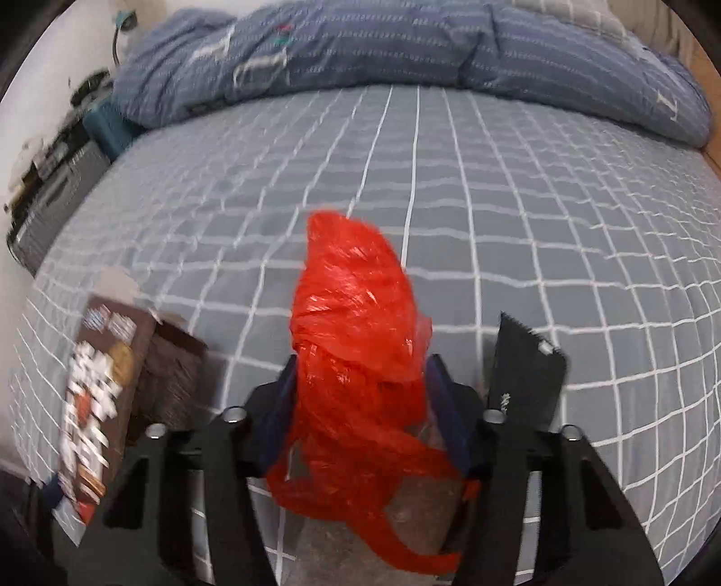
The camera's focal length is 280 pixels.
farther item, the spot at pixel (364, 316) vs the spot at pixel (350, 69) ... spot at pixel (350, 69)
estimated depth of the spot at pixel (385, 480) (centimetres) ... 9.0
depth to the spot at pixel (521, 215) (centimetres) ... 20.8
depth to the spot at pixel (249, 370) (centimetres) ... 15.8
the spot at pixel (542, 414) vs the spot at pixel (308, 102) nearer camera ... spot at pixel (542, 414)
